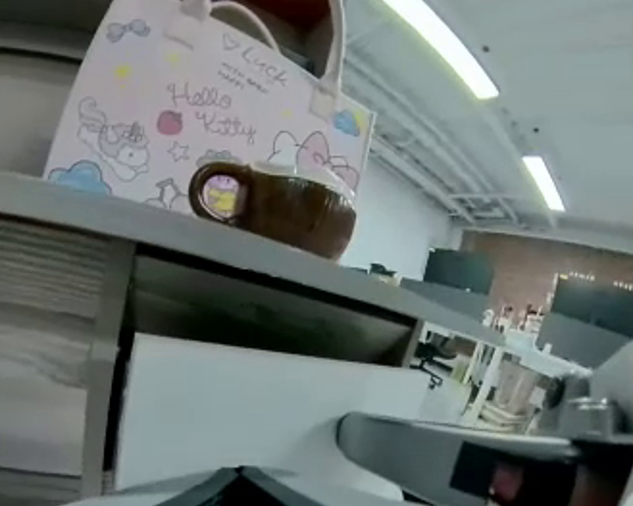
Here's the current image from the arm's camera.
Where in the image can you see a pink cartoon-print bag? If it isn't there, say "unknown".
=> (210, 108)
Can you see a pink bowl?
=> no
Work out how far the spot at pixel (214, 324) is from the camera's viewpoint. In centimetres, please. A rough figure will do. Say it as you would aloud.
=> fifteen centimetres
